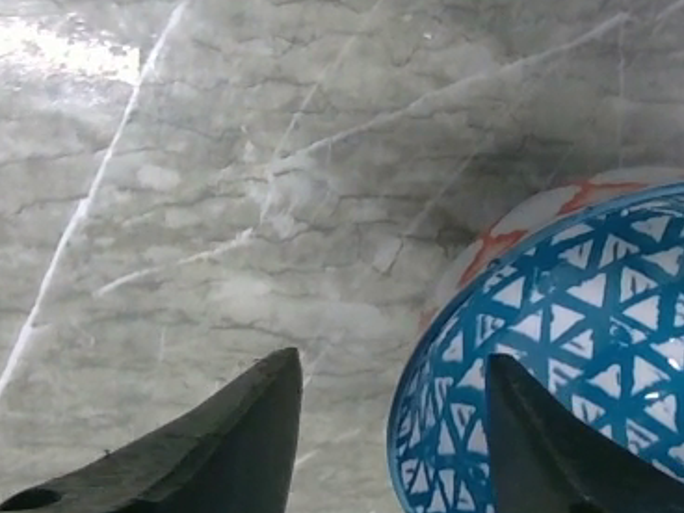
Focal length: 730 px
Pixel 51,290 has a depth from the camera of 20.0 centimeters.
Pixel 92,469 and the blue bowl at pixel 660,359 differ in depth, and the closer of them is pixel 92,469.
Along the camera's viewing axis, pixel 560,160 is 18.5 centimeters out.
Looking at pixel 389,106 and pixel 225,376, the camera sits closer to pixel 389,106.
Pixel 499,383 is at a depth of 12.0 centimeters.
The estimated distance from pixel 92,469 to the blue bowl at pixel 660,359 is 16.3 centimeters.
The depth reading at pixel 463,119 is 17.9 centimeters.
